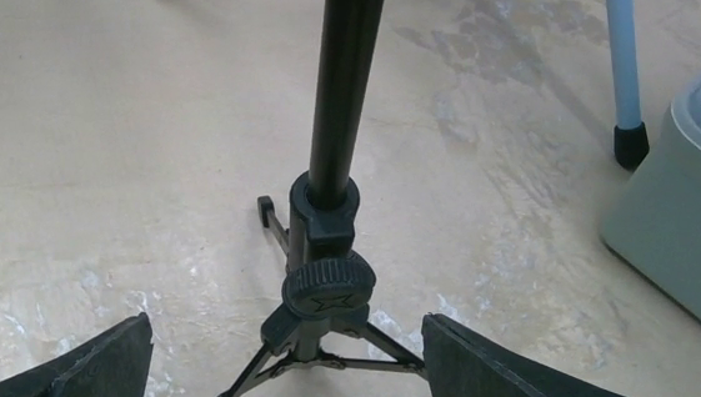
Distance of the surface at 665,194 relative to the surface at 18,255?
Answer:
About 34.6cm, straight-line.
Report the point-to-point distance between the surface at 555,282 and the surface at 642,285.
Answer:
It comes to 5.1cm.
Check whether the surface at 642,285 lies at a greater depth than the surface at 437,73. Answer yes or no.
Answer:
No
